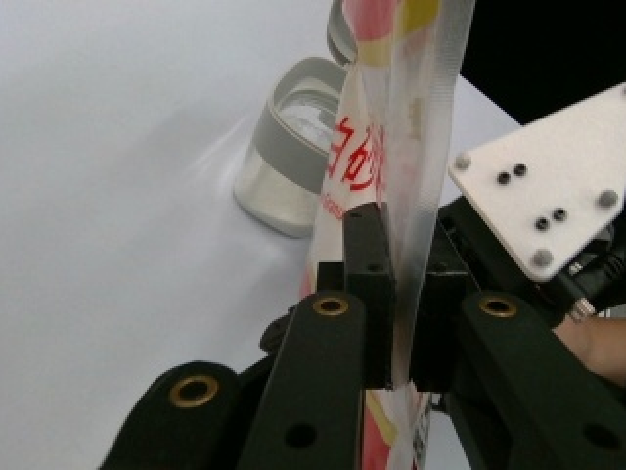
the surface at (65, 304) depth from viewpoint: 26 centimeters.
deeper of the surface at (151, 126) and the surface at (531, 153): The surface at (151, 126).
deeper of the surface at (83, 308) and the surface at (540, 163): The surface at (83, 308).
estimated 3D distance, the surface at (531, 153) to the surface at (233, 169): 24 centimeters.
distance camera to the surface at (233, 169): 34 centimeters.
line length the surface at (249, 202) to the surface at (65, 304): 13 centimeters.
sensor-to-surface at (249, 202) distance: 31 centimeters.
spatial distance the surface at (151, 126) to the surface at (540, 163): 28 centimeters.
